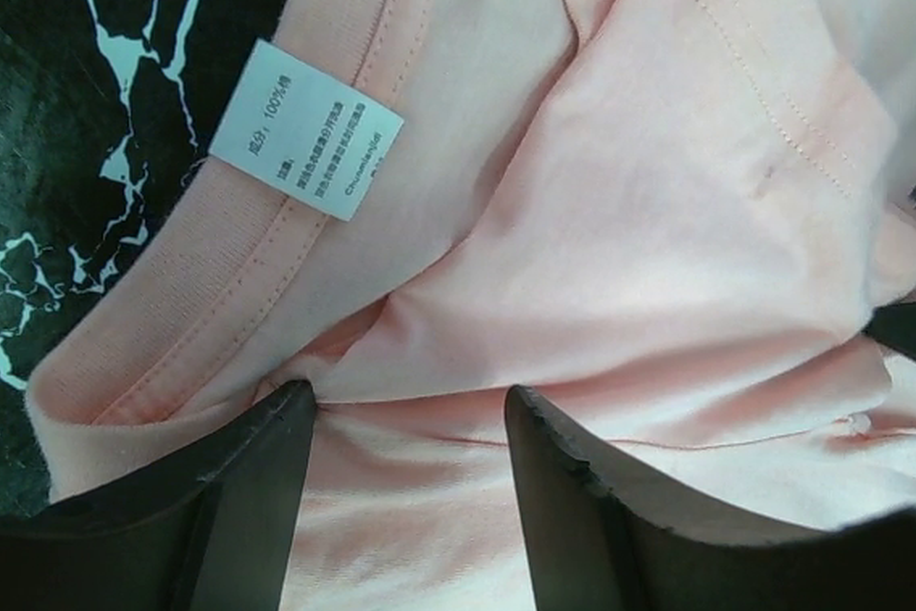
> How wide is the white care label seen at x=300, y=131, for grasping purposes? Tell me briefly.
The estimated width of the white care label seen at x=300, y=131 is 3.3 centimeters.
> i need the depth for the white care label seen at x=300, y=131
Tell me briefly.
From the lens, the white care label seen at x=300, y=131 is about 12.9 centimeters away.
